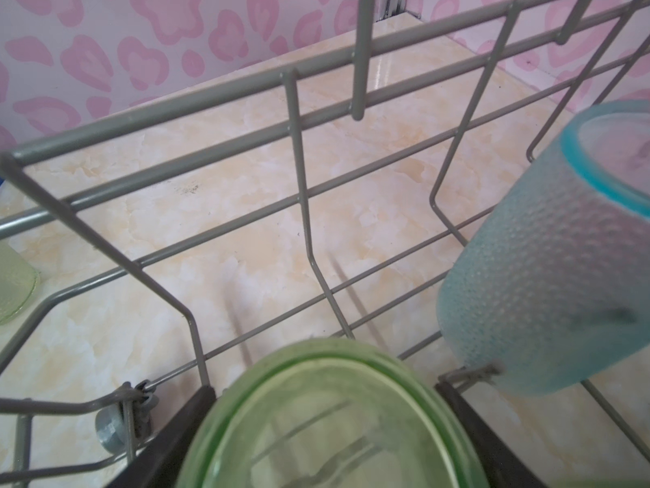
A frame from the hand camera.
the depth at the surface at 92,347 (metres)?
0.201 m
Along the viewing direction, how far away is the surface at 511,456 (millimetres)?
64 mm
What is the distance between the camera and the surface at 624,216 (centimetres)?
7.5 cm
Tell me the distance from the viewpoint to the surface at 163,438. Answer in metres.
0.069 m
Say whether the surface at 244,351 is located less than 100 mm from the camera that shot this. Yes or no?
no
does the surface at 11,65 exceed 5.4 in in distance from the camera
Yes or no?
yes
